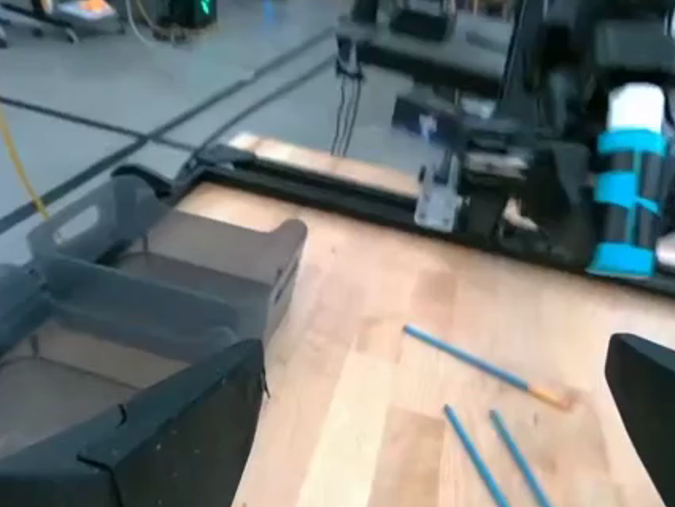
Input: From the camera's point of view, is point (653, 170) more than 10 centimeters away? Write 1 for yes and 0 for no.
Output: 1
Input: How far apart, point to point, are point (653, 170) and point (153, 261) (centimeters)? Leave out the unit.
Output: 45.3
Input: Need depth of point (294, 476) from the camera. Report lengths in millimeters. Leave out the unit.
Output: 361
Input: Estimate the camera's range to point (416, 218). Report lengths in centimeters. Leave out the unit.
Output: 65.0
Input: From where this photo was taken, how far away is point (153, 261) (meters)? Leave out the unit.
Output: 0.538
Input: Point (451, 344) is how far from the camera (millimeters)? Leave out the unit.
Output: 493
